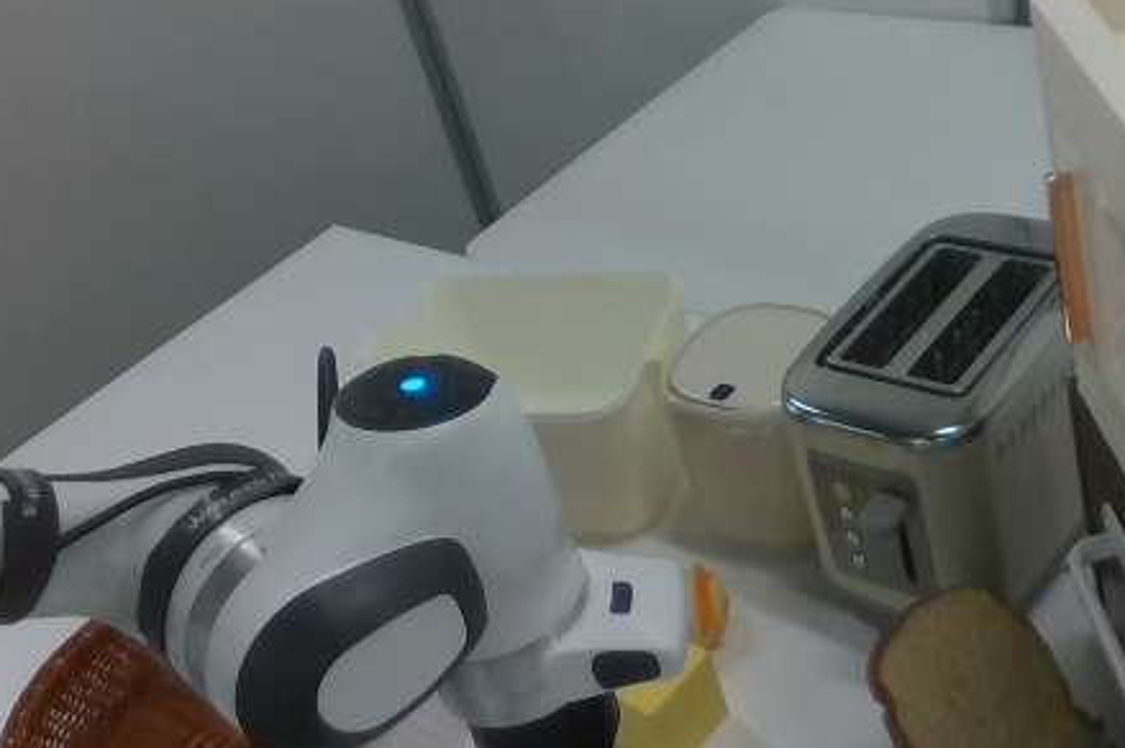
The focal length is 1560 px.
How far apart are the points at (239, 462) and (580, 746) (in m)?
0.217
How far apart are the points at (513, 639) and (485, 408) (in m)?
0.117
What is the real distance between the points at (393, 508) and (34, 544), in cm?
15.2
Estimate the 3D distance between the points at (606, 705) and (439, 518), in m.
0.173
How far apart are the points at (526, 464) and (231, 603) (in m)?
0.136
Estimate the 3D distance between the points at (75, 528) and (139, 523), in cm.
2.9
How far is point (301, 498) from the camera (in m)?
0.659
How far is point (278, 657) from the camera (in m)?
0.624
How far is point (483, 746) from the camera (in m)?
0.773
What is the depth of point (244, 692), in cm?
62.7
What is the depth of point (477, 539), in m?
0.678
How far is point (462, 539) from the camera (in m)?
0.672
